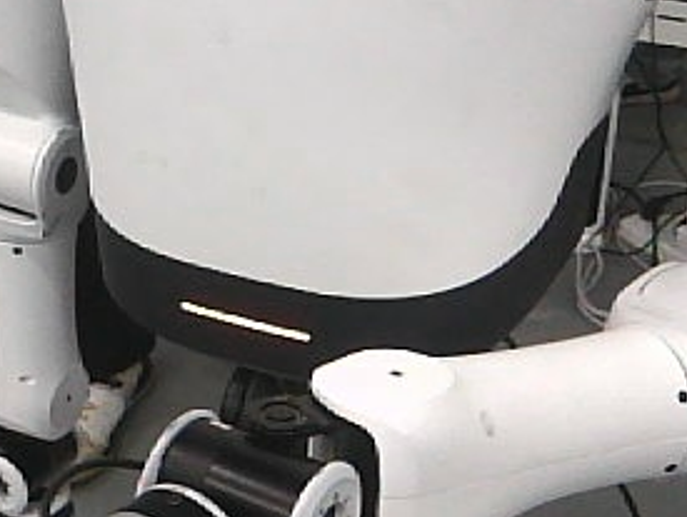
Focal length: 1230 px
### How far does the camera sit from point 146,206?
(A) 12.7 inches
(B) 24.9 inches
B

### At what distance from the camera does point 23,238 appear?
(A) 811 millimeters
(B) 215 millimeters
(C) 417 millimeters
A

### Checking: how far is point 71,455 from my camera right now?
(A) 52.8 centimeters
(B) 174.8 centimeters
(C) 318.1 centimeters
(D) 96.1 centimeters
D

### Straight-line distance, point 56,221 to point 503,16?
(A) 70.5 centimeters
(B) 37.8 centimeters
B

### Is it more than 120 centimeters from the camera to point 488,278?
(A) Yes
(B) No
B

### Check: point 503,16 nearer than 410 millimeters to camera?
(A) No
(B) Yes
A

